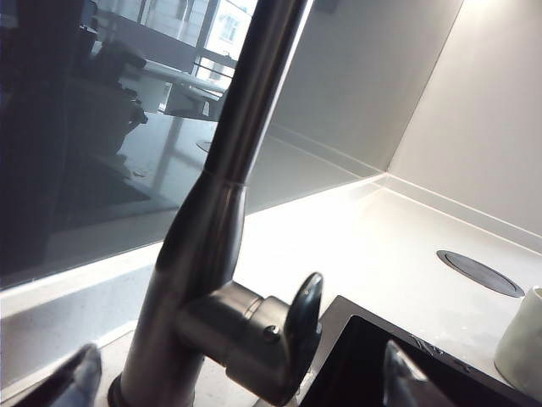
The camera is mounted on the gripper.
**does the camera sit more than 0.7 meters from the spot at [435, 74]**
Yes

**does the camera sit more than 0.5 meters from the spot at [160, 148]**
No

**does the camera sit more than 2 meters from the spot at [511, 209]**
No

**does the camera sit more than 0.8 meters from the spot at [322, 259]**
No

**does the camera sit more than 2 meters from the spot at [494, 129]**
No

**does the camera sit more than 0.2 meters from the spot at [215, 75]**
Yes

